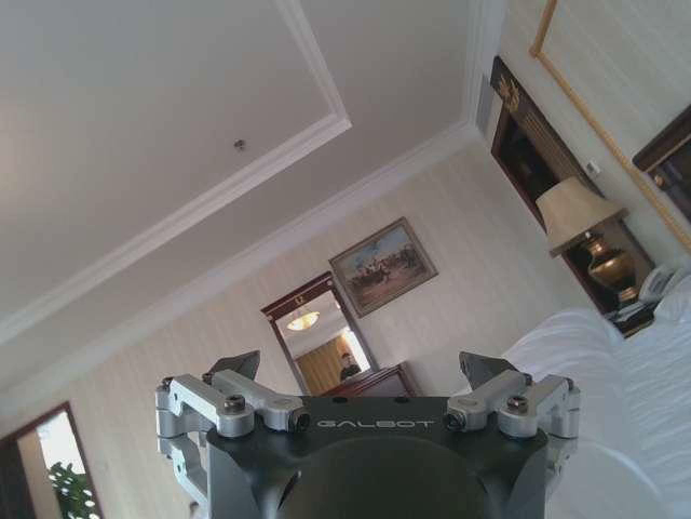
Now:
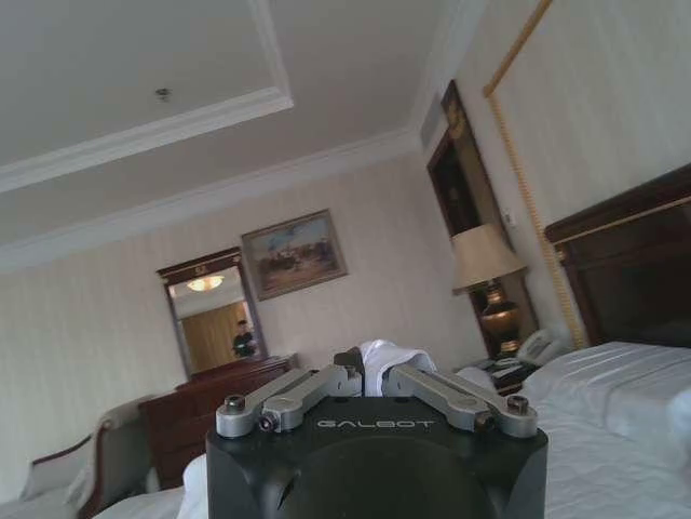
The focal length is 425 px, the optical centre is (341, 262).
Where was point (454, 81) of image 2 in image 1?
[498, 56]
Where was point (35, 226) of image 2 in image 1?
[155, 292]
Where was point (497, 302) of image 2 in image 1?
[601, 252]
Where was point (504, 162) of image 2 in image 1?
[571, 113]
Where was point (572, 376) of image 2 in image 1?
out of view
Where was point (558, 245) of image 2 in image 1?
[653, 171]
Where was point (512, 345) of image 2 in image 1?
[630, 292]
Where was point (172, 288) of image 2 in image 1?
[278, 322]
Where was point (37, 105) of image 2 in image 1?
[146, 180]
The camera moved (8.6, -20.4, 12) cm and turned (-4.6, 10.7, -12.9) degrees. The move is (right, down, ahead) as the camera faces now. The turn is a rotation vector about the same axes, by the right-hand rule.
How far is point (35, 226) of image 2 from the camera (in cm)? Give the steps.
In image 1: (155, 292)
Lens distortion: small
With the camera's turn undone = (155, 292) rotated by (4.6, -10.7, 12.9) degrees = (53, 203)
Shift in y = 203 - 226 = -23 px
Pixels from centre = 203 - 262 = -59 px
Depth = (focal length * move down - pixels from centre * move ahead) / shift = (425 * (-20.4) - (-59) * 12) / (-23) = (-8670 - (-708)) / (-23) = -7962 / (-23) = 346.2 cm
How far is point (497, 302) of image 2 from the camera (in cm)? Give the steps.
In image 1: (601, 252)
Lens distortion: small
With the camera's turn undone = (601, 252) rotated by (4.6, -10.7, 12.9) degrees = (502, 265)
Shift in y = 265 - 302 = -37 px
Pixels from centre = 265 - 262 = 3 px
Depth = (focal length * move down - pixels from centre * move ahead) / shift = (425 * (-20.4) - 3 * 12) / (-37) = (-8670 - 36) / (-37) = -8706 / (-37) = 235.3 cm
